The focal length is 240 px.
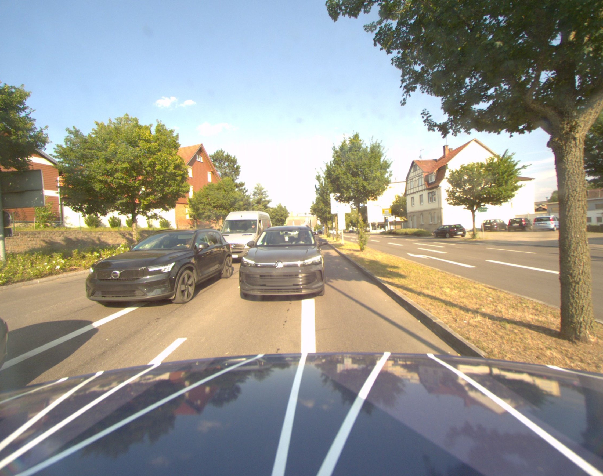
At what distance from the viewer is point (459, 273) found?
8009mm

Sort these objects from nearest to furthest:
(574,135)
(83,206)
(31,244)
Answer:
(574,135) < (83,206) < (31,244)

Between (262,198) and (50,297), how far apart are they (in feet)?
151

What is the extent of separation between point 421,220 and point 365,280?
35609mm

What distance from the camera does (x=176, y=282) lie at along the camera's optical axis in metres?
4.94

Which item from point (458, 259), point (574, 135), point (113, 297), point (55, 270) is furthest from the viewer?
point (458, 259)

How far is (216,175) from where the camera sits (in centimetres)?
3976

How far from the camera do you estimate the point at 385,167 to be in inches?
509

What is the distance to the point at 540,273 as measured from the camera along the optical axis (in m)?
7.62

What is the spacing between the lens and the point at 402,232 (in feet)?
123

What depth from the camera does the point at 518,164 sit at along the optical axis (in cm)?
1907

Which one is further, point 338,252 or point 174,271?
point 338,252

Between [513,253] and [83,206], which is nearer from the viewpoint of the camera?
[513,253]

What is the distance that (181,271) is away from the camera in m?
5.22

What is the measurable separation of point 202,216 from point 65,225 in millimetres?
11025

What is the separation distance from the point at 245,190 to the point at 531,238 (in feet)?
127

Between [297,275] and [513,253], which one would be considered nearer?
[297,275]

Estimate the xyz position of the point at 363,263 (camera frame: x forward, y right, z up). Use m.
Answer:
(10.02, 2.55, -1.03)

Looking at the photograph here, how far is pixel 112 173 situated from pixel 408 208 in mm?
41563

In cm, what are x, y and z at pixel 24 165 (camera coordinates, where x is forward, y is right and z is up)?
(899, -1007, 265)

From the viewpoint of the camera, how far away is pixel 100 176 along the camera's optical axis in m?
12.6

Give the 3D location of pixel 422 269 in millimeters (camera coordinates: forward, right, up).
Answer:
(8348, 4161, -1057)

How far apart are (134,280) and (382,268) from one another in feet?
23.6
